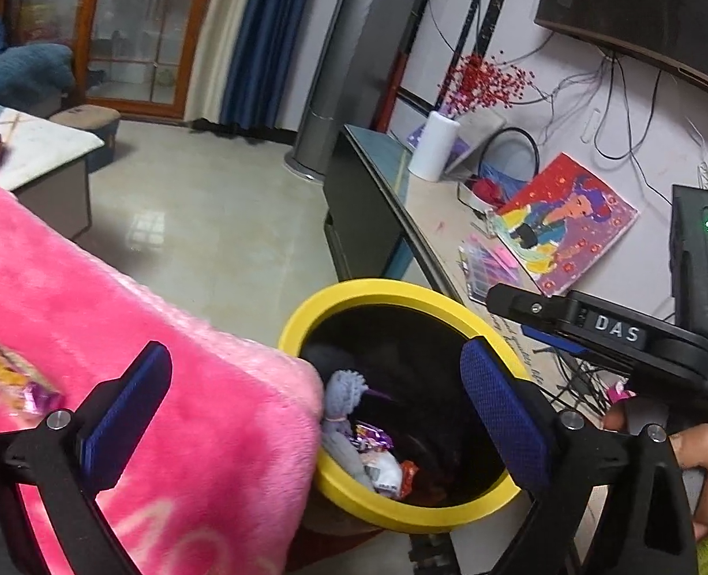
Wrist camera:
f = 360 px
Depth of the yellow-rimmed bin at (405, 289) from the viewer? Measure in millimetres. Approx. 403 mm
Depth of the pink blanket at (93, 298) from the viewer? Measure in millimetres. Approx. 188 mm
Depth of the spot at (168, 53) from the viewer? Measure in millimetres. Approx. 1617 mm
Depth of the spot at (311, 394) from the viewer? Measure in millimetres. Approx. 212 mm
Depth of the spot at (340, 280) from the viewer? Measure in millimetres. Approx. 1187 mm
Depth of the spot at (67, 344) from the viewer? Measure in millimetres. Approx. 158 mm
